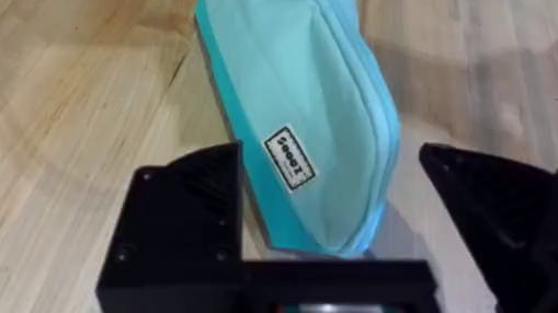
* **the pouch at x=306, y=105 depth:** 22 centimeters
* **the small white sewn label at x=289, y=159 depth:** 22 centimeters
* **width of the small white sewn label at x=289, y=159 in scene:** 2 centimeters
* **the small white sewn label at x=289, y=159 maximum length:** 3 centimeters
